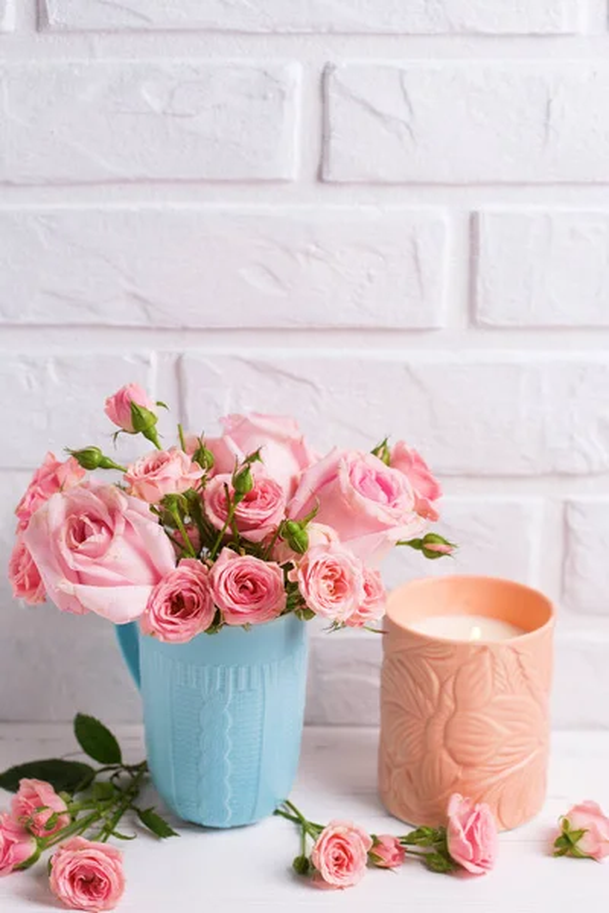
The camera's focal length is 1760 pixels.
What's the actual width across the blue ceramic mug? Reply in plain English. That'd be about 7.8 centimetres.
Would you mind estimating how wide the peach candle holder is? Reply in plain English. I'd estimate 8.1 centimetres.
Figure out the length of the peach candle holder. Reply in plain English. 12.3 centimetres or so.
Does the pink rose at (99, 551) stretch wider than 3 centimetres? Yes.
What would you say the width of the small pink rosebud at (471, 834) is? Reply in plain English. 2.4 centimetres
